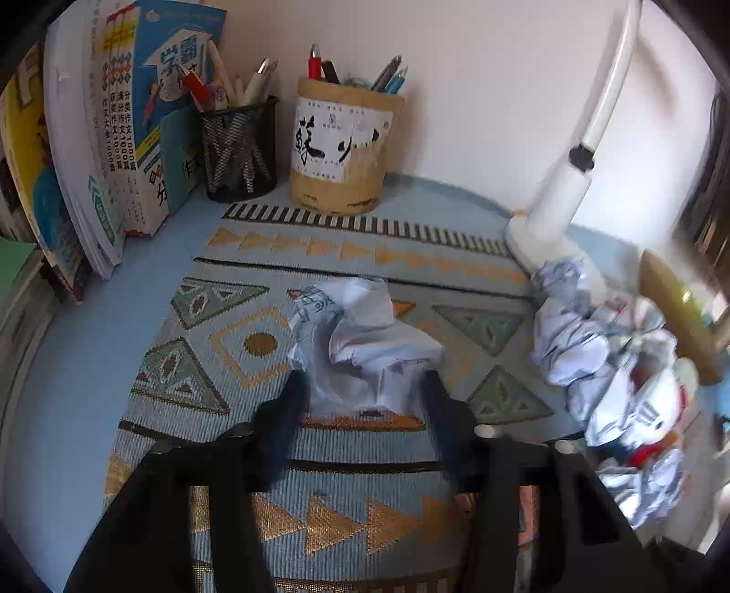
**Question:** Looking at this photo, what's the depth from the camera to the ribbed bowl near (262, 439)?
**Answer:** The camera can't see the ribbed bowl from here.

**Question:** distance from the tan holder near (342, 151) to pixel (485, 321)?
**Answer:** 17.3 centimetres.

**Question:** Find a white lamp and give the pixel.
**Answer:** (561, 192)

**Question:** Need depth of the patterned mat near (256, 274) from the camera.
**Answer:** 18.5 centimetres.

